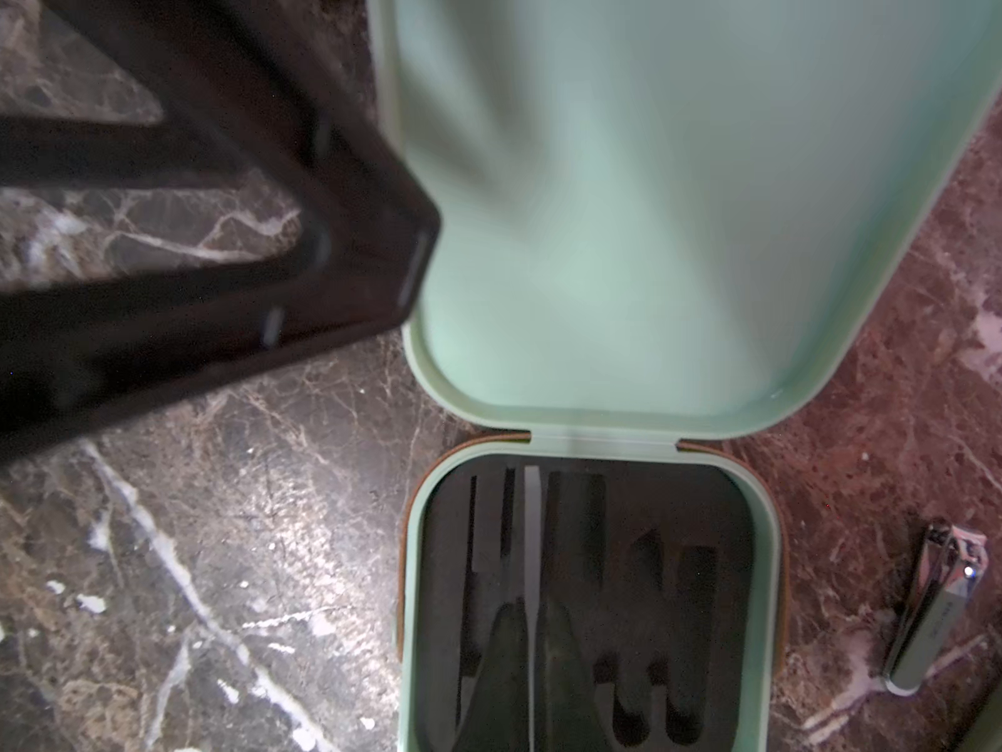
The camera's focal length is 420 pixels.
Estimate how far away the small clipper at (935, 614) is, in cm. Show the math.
Physical size ≈ 5.6 cm
Endpoints: (911, 694), (963, 528)
Apparent size = sqrt((963 - 911)^2 + (694 - 528)^2) = 174 px
Distance = focal length * physical size / apparent size = 420 * 5.6 / 174 = 13.5 cm
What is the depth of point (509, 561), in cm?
12.6
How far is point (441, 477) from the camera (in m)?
0.12
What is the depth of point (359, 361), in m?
0.13
